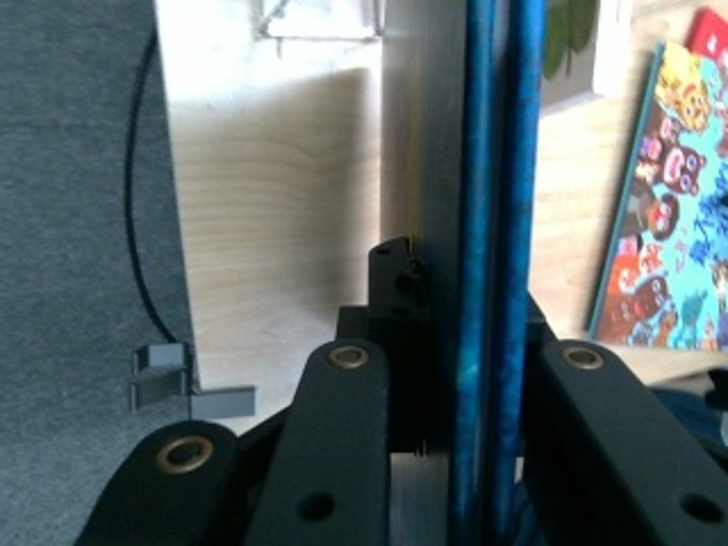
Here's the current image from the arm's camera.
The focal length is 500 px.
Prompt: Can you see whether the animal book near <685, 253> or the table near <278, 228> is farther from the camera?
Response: The animal book.

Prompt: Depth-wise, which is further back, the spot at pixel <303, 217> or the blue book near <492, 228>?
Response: The spot at pixel <303, 217>.

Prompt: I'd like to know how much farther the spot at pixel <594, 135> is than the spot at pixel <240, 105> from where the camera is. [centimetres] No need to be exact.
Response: 10 cm.

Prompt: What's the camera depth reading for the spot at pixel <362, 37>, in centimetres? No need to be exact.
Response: 34 cm.

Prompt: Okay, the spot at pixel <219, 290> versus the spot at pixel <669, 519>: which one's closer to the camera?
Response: The spot at pixel <669, 519>.

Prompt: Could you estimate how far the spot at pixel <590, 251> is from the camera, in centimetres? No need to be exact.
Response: 45 cm.

